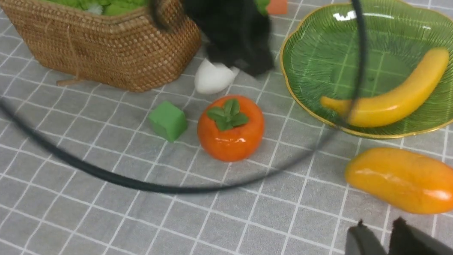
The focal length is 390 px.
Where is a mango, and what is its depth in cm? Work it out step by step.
Pixel: (407, 180)
Opposite edges: (396, 207), (418, 154)
Apparent size = √((418 - 396)² + (207 - 154)²) = 57 px
Real size ≈ 6.1 cm
Depth = focal length × real size / apparent size = 390 × 6.1 / 57 = 41.7 cm
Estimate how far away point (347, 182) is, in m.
0.464
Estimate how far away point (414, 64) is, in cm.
54.8
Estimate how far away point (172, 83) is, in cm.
58.3
